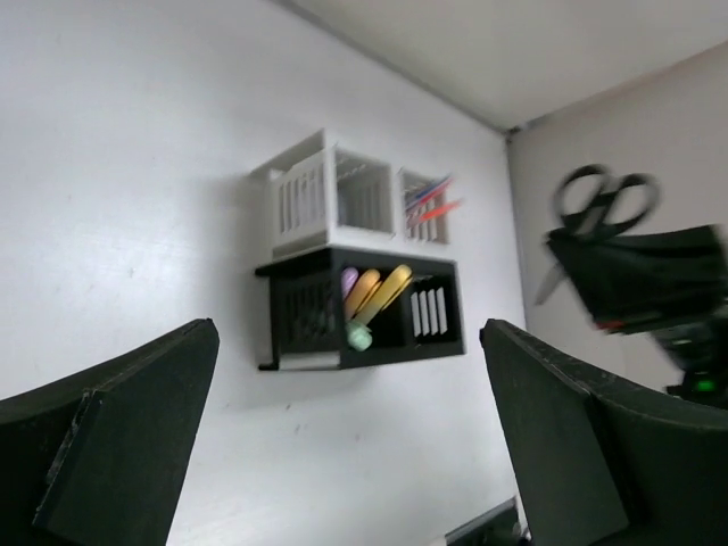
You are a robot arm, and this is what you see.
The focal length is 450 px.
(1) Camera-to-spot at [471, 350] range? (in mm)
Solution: 739 millimeters
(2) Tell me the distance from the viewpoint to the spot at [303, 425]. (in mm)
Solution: 488 millimeters
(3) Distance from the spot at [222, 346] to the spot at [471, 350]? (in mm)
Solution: 440 millimeters
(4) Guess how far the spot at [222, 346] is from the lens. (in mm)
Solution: 437 millimeters
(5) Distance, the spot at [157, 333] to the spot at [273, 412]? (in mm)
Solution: 145 millimeters
